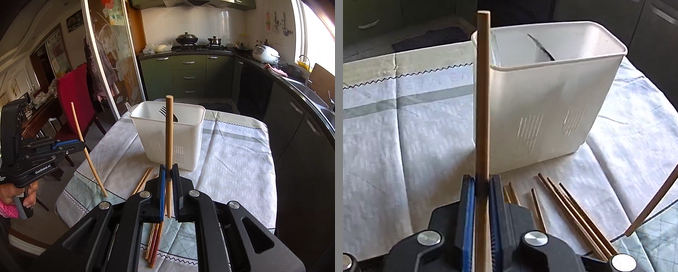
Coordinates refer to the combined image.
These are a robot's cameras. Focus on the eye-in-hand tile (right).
Query: Of the light wooden chopstick at x=482, y=99 and the pale patterned cloth at x=373, y=145, which is a longer way from the camera?
Result: the pale patterned cloth
Query: What's the distance from my viewpoint to the white utensil holder at x=551, y=108?
Result: 0.265 meters
Query: Of the spot at pixel x=377, y=135 and the spot at pixel x=541, y=51, which sits deeper in the scene?
Result: the spot at pixel x=377, y=135
Query: What distance separates the light wooden chopstick at x=482, y=99 from the spot at pixel x=380, y=252?
Result: 0.224 meters
Query: Give the depth of the spot at pixel x=618, y=231 relative to the camera.
Result: 0.296 meters
Query: Which has the lower depth value, the spot at pixel x=569, y=126 or the spot at pixel x=369, y=98?
Result: the spot at pixel x=569, y=126
Query: I want to know how far the spot at pixel x=438, y=29 is from the camera.
Result: 1.820 meters
Query: Quick one: depth of the spot at pixel x=380, y=252?
Result: 0.247 meters
